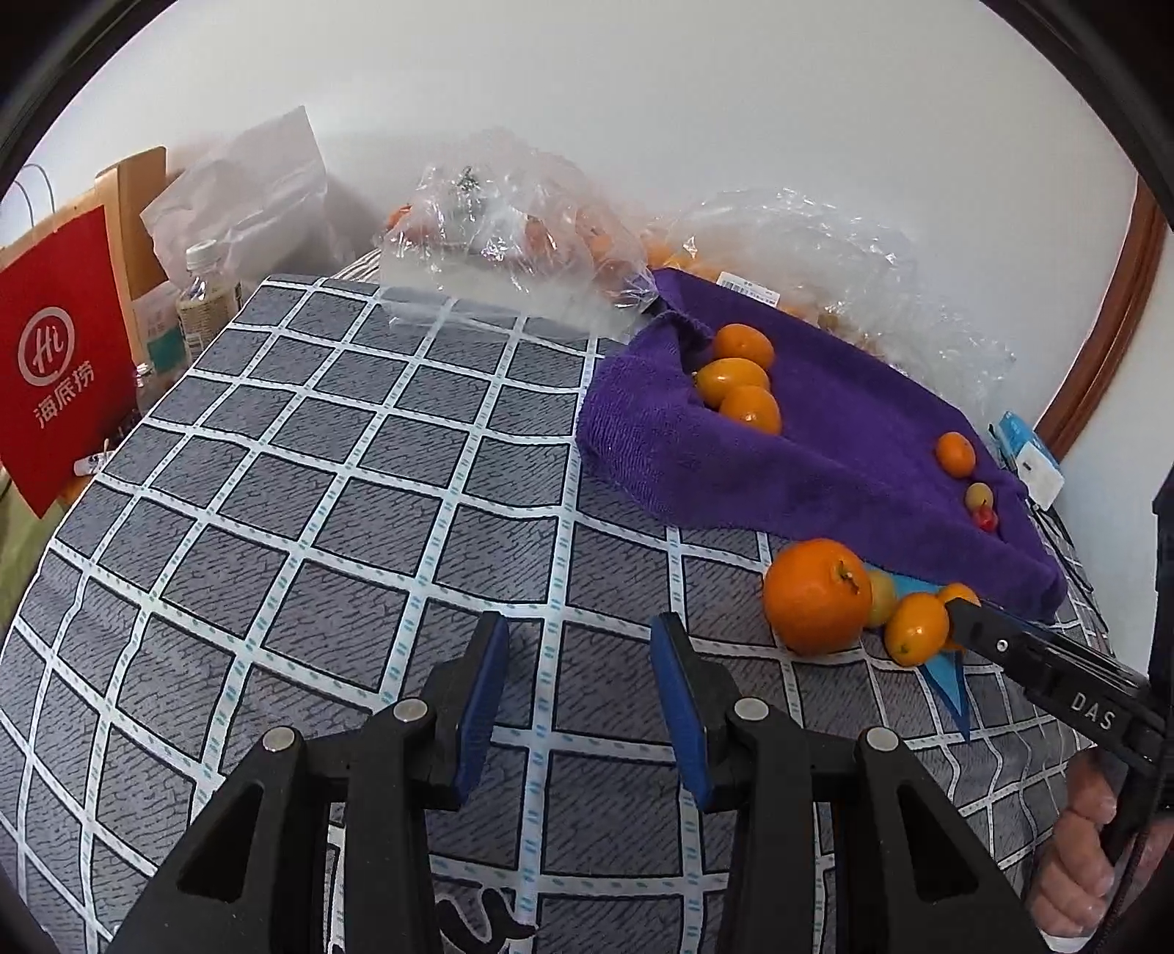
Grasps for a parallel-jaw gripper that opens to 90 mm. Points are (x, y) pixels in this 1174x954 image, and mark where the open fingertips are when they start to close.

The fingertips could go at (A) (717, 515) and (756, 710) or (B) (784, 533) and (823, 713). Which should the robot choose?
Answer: B

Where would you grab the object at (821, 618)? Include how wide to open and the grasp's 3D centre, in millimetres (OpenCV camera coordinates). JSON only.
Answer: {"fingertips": [[748, 549], [854, 677]], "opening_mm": 65, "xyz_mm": [82, 38, 148]}

